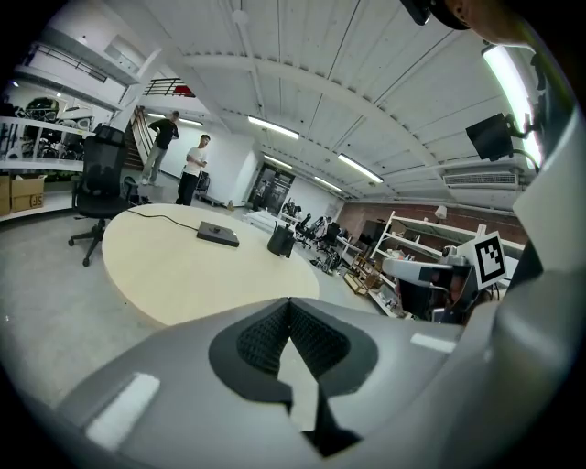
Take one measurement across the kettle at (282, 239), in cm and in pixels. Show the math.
True size ≈ 13.1 cm
Opposite edges: (271, 236), (293, 243)
Size in pixels = √((293 - 271)² + (243 - 236)²) = 23 px
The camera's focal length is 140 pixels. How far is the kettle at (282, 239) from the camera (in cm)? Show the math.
Depth = focal length × true size / size in pixels = 140 × 13.1 / 23 = 79.7 cm
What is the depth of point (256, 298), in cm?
38.5
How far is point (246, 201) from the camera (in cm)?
612.9
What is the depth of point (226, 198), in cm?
484.0
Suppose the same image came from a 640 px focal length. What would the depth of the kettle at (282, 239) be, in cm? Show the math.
Depth = focal length × true size / size in pixels = 640 × 13.1 / 23 = 364.5 cm
